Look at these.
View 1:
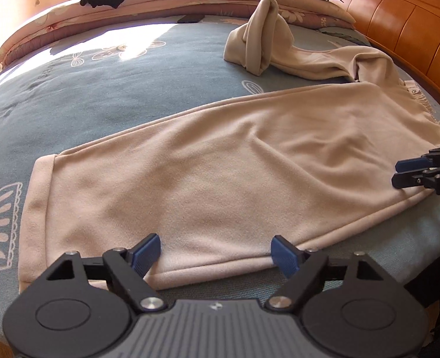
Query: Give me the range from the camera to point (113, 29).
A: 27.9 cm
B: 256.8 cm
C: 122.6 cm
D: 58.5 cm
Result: D
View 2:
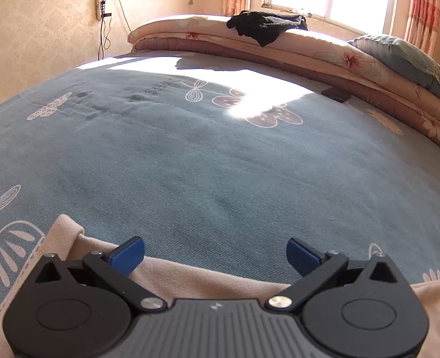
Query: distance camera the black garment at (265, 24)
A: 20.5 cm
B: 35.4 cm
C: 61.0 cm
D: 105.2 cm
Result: C
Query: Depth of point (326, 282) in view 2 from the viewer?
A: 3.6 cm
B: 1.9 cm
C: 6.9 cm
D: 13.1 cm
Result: C
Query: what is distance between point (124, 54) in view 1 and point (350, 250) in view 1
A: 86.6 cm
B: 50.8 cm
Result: B
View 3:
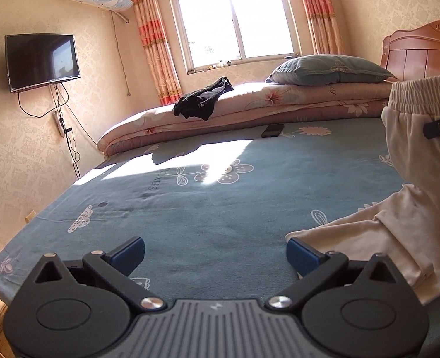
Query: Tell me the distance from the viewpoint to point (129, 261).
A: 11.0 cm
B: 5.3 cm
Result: A
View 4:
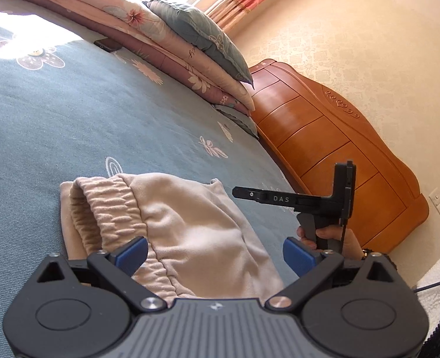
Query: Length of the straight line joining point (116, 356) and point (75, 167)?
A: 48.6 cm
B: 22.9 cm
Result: B
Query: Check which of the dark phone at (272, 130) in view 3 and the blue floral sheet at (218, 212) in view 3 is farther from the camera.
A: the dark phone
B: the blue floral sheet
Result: A
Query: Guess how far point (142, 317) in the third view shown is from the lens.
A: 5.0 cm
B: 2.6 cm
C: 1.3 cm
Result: A
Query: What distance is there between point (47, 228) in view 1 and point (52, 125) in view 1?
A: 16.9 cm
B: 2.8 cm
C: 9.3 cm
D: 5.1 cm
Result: A
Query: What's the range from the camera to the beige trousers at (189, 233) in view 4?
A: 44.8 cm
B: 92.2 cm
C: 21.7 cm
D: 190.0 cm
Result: C
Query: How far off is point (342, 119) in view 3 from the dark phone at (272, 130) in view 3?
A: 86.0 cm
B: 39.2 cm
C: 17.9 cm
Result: B
